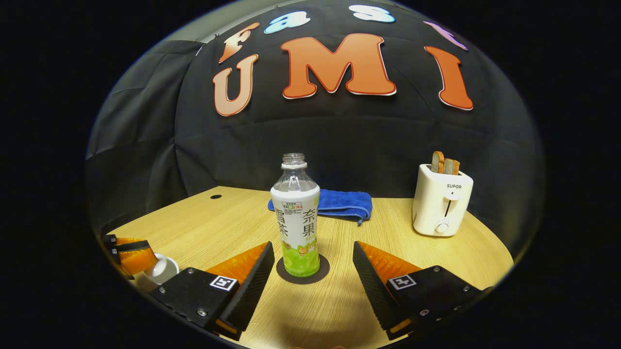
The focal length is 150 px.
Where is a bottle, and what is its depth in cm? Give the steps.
Location: (296, 218)
Edge pixels: (276, 215), (317, 215)
Size in the image = 317 - 276 = 41 px
Physical size ~ 4.6 cm
Depth = focal length * physical size / size in the image = 150 * 4.6 / 41 = 16.8 cm
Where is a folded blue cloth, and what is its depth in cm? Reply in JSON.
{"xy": [340, 203], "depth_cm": 39.7}
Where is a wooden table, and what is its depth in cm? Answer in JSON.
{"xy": [218, 223], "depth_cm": 36.4}
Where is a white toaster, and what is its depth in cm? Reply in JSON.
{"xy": [442, 203], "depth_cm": 21.9}
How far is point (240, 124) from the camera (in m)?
0.54
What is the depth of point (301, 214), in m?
0.16
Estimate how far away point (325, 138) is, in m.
0.46
